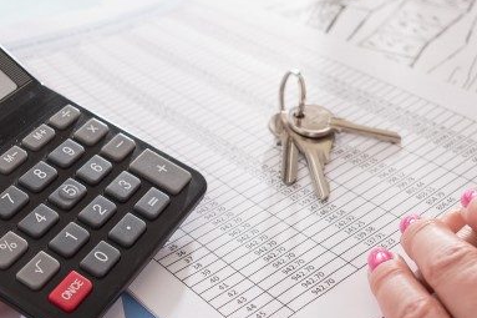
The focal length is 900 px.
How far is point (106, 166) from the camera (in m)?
0.383
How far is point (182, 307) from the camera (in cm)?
34.1
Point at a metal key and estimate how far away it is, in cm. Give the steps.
Pixel: (330, 124)
Opposite edges: (285, 115), (399, 137)
Apparent size = √((399 − 285)² + (137 − 115)²) = 116 px
Actual size ≈ 5.3 cm
Distance = focal length × actual size / apparent size = 900 × 5.3 / 116 = 41.1 cm
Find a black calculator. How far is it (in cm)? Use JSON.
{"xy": [19, 186], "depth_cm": 36.9}
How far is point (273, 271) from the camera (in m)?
0.353
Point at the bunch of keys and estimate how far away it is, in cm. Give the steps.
Pixel: (311, 136)
Opposite edges: (280, 107), (331, 154)
Apparent size = √((331 − 280)² + (154 − 107)²) = 69 px
Actual size ≈ 3.1 cm
Distance = focal length × actual size / apparent size = 900 × 3.1 / 69 = 40.4 cm
